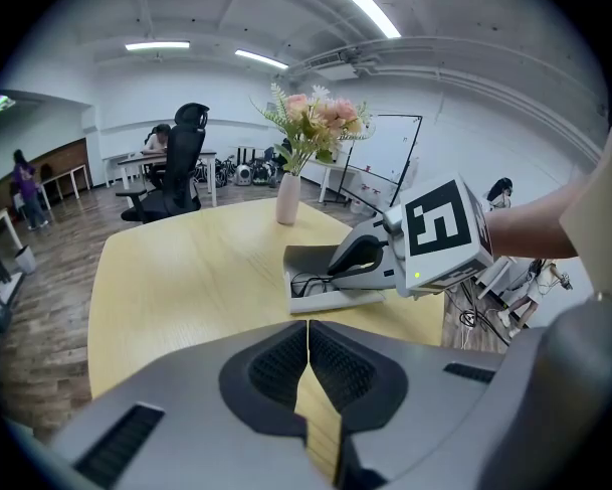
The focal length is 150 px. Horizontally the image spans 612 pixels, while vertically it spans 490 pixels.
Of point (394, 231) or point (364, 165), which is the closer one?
point (394, 231)

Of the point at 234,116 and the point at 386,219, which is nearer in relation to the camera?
the point at 386,219

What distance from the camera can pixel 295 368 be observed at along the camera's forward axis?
0.287 feet

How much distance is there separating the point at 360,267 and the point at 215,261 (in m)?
0.258

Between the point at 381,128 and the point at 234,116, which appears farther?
the point at 234,116

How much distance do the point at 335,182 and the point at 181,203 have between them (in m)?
3.526

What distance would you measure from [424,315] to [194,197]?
1502 millimetres

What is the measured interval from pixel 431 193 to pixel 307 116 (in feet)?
0.777

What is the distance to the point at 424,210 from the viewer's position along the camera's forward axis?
11.5 centimetres

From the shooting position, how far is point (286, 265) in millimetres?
266

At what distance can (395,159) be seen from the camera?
1.793m

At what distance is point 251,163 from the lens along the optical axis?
11.275 ft

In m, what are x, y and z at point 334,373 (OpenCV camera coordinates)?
(0.017, 0.078, 0.076)

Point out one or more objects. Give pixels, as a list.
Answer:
- glasses (311, 284)

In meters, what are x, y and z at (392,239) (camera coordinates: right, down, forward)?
(0.098, -0.006, 0.159)

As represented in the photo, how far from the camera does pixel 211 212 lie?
0.391m

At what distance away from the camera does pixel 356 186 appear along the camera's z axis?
3.331 metres

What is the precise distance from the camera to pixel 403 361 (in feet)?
0.160
